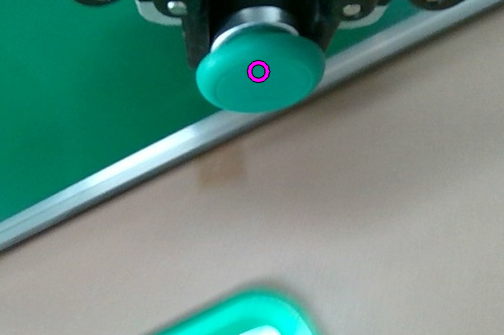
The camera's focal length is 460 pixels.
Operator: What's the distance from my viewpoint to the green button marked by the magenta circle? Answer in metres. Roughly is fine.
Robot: 0.13 m
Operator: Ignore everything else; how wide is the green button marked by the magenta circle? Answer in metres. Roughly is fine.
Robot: 0.04 m
